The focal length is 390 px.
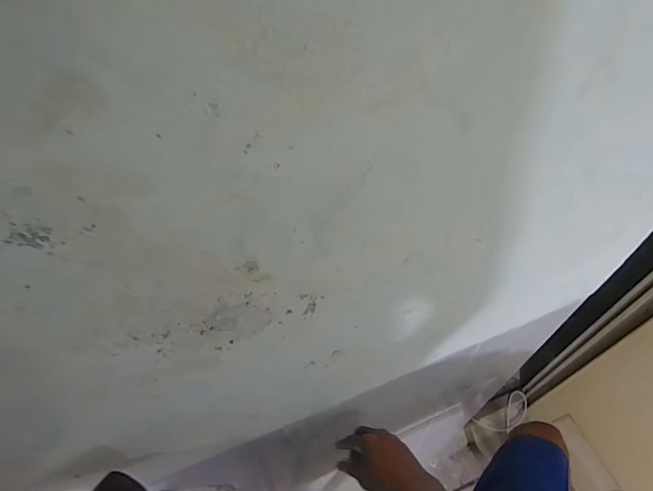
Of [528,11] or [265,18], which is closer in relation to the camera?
[265,18]

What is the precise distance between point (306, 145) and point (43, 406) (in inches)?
9.51

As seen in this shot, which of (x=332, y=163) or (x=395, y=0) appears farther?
(x=332, y=163)

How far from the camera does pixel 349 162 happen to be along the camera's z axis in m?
0.21

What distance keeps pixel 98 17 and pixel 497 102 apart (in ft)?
0.59

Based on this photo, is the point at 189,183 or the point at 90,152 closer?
the point at 90,152

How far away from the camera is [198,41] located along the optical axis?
0.14 metres

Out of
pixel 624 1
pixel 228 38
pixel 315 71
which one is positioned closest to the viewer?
pixel 228 38

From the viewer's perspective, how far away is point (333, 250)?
0.846ft

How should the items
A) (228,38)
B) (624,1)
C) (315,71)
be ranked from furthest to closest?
1. (624,1)
2. (315,71)
3. (228,38)

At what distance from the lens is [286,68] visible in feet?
0.52

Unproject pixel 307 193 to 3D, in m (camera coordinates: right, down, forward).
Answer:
(-0.009, -0.026, 0.212)

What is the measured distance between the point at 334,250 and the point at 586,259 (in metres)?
0.36

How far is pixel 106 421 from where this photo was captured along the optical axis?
1.010ft

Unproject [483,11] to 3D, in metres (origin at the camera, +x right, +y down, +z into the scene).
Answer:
(0.067, -0.098, 0.170)

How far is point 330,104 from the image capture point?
0.18 metres

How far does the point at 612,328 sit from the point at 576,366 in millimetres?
359

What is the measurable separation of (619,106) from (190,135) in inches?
10.11

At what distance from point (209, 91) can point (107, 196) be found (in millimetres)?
63

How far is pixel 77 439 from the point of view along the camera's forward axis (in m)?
0.31

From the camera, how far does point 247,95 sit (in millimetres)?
163

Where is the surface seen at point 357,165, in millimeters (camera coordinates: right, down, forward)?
(17, -41, 211)

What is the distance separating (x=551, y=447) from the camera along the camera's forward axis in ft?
2.04
